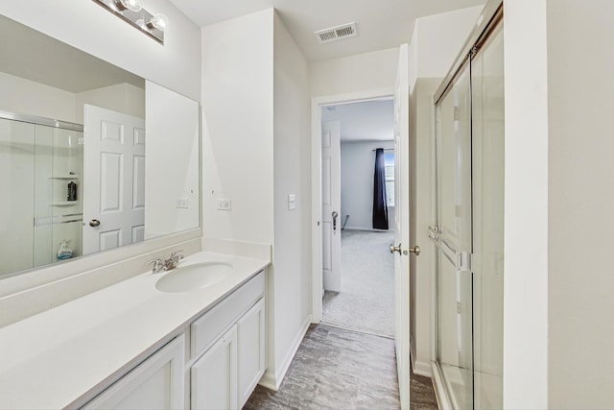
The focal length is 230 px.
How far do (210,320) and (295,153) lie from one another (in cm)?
131

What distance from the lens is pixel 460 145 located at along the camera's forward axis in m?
1.32

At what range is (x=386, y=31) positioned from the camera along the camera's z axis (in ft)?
5.63

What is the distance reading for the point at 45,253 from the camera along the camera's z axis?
95 cm

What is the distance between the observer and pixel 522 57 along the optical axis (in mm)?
477

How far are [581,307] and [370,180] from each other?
6.46 meters

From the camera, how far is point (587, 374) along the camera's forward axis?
15.9 inches

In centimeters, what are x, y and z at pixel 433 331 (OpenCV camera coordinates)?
(91, 91, 163)

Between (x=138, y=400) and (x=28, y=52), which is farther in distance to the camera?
(x=28, y=52)

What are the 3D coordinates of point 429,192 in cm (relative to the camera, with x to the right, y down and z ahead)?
(89, -9, 166)

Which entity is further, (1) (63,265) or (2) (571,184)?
(1) (63,265)

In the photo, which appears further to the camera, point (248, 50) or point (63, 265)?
point (248, 50)

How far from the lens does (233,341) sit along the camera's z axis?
1.16 m

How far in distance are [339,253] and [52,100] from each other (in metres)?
2.64

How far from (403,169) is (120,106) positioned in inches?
63.8

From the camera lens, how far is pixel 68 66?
1026 mm

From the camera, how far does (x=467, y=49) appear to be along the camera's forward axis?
3.34ft

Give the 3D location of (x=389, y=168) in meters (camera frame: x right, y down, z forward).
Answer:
(2.37, -1.04, 6.46)

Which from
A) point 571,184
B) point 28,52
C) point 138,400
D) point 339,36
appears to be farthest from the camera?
point 339,36

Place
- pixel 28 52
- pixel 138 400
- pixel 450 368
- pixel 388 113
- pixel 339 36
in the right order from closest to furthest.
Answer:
1. pixel 138 400
2. pixel 28 52
3. pixel 450 368
4. pixel 339 36
5. pixel 388 113

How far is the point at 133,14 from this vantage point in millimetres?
1233

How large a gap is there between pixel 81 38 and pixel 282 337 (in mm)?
2027

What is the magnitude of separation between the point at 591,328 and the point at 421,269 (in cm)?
134
